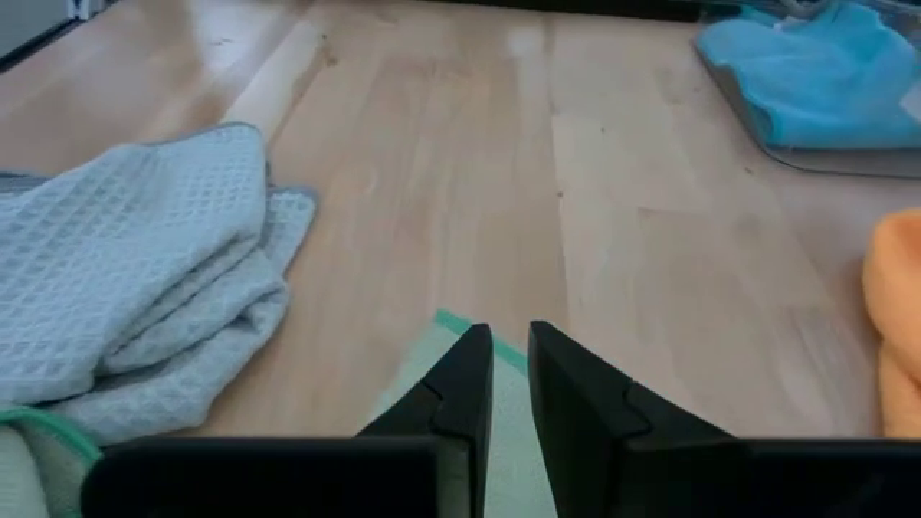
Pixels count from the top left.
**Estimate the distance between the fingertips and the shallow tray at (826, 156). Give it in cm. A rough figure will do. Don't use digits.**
thirty-four centimetres

